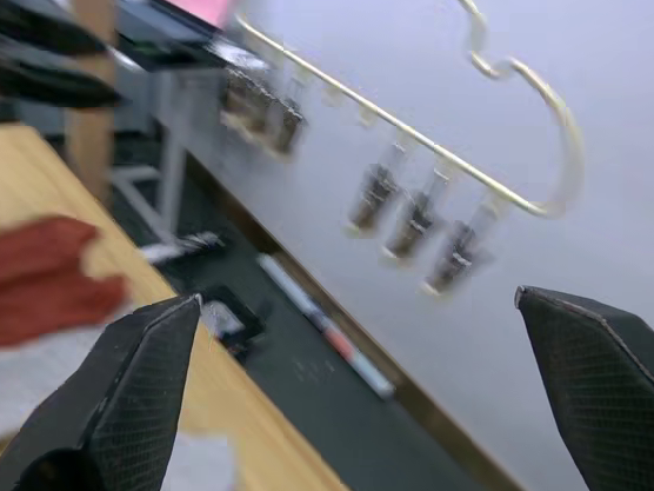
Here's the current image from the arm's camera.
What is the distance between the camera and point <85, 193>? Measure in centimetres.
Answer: 57.3 centimetres
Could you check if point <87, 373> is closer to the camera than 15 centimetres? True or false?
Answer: true
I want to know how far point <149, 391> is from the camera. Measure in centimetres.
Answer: 7.4 centimetres
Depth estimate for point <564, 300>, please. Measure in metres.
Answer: 0.090 metres
